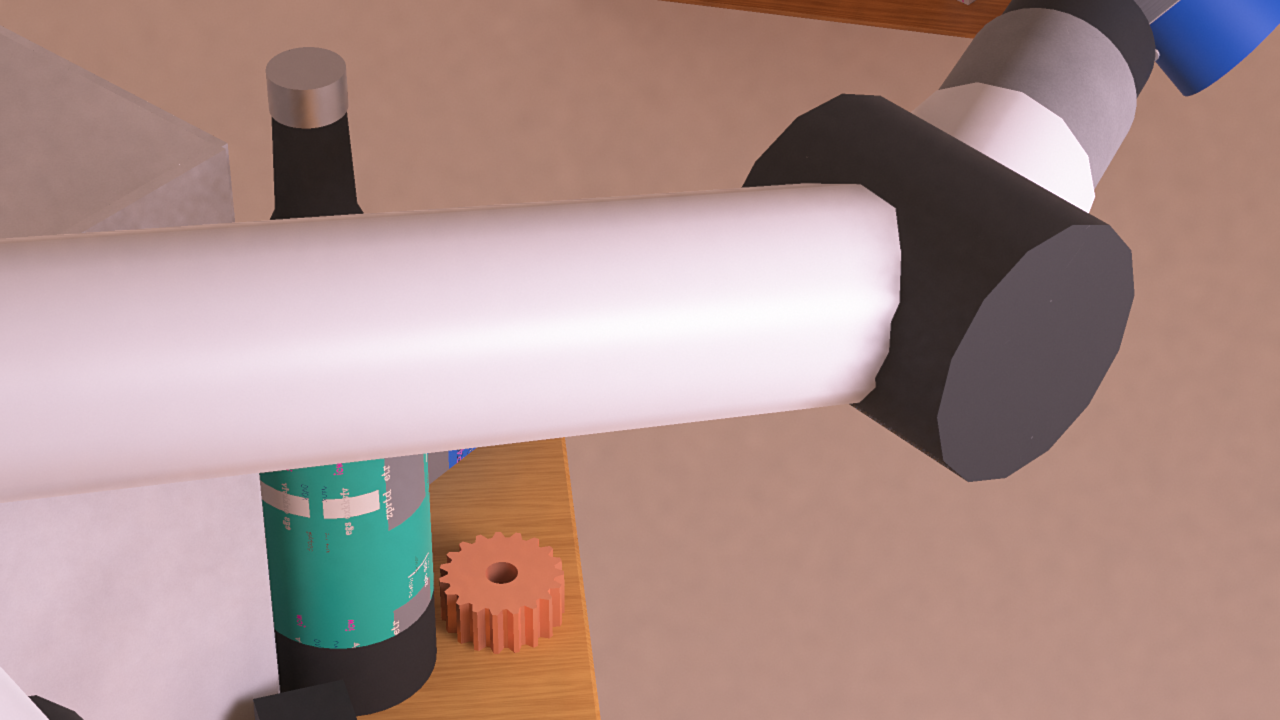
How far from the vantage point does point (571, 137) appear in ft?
10.135

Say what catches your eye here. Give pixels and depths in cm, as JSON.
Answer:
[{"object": "gear", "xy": [502, 592], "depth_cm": 130.2}]

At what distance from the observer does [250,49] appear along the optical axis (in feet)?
10.569

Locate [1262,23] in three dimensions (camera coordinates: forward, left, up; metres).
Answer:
(1.132, -0.236, 0.127)

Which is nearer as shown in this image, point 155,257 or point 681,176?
point 155,257

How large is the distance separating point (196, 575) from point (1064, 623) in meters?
1.445

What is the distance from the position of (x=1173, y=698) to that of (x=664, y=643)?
42.0 cm

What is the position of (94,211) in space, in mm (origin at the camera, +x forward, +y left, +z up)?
(1053, 192, 52)

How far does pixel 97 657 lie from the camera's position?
114.6cm

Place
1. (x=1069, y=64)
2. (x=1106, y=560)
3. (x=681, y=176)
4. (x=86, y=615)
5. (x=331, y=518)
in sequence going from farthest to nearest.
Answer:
1. (x=681, y=176)
2. (x=1106, y=560)
3. (x=331, y=518)
4. (x=86, y=615)
5. (x=1069, y=64)

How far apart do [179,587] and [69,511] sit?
0.274 feet

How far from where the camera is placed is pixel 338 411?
2.750ft

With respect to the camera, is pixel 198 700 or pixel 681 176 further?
pixel 681 176

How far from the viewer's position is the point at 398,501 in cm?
121.5

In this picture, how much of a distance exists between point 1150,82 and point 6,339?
8.250 ft

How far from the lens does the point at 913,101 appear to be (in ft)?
10.323

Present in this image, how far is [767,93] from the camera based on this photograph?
315.7 centimetres

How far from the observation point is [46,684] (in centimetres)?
112.8
